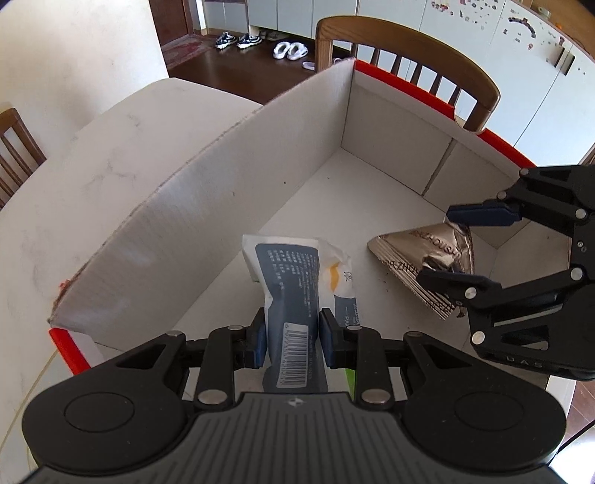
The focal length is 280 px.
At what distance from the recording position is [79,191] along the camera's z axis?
26.2cm

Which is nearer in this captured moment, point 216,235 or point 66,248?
point 216,235

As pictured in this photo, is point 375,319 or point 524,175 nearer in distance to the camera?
point 524,175

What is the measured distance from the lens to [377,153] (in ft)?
0.839

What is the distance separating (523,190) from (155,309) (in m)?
0.254

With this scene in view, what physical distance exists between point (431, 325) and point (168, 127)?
364 millimetres

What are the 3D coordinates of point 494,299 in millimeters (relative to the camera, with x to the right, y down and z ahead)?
(100, 25, 112)

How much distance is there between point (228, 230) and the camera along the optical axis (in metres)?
0.195

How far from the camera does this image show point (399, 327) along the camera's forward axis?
20.2cm

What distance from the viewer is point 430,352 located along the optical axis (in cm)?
8.3

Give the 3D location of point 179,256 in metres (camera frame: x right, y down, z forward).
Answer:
(-0.071, 0.004, 0.162)

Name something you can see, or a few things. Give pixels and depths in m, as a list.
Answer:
- white cardboard box (186,223): 0.152 m
- pale table (93,168): 0.278 m
- crumpled silver foil packet (420,257): 0.182 m
- wooden chair (403,38): 0.460 m

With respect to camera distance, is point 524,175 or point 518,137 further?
point 518,137

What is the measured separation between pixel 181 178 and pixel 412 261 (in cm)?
15.8

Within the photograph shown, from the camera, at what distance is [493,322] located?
0.113m

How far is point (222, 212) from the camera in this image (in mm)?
178

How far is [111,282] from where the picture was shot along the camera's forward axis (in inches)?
4.70

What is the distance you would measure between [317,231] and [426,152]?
0.121m
